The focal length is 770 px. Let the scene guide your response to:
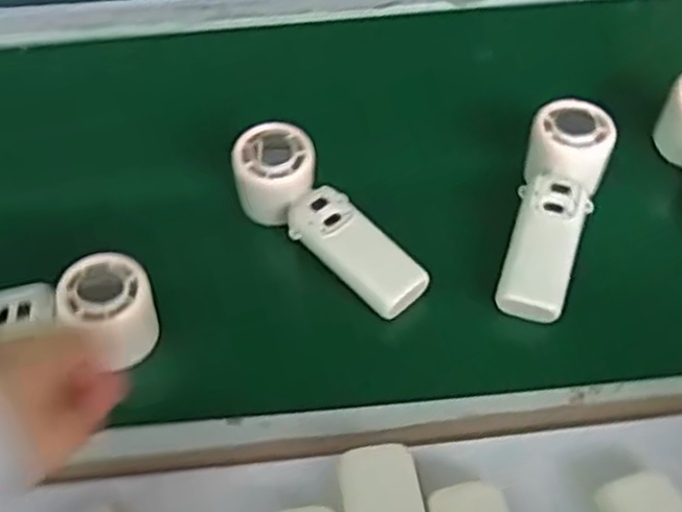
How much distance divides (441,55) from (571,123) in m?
0.141

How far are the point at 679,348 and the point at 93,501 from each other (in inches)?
15.34

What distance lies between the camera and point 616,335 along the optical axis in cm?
54.7

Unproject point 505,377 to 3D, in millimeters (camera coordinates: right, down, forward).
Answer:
(113, 84, 528)

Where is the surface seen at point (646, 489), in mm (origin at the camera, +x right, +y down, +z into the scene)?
(163, 124, 406)

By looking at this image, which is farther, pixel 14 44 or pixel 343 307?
pixel 14 44

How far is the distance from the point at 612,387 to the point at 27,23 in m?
0.607

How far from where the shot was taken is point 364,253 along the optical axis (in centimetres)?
52.3

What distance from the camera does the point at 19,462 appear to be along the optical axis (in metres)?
0.309

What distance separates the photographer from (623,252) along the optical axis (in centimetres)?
58.1

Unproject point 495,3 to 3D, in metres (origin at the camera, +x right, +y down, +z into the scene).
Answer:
(0.145, -0.237, 0.734)

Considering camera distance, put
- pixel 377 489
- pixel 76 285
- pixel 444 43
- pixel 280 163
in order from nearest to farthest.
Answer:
pixel 377 489, pixel 76 285, pixel 280 163, pixel 444 43

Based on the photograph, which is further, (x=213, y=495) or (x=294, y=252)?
(x=294, y=252)

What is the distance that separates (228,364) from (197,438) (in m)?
0.099

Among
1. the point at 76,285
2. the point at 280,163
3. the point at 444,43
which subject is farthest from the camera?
the point at 444,43

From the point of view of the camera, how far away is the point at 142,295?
1.598ft

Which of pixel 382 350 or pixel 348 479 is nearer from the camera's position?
pixel 348 479

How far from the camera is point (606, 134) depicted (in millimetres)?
550

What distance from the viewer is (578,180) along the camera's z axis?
0.547 meters

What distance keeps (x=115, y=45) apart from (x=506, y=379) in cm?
45.6

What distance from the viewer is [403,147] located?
0.585 meters

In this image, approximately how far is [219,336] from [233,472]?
136mm

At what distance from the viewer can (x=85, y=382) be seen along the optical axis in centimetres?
37.1
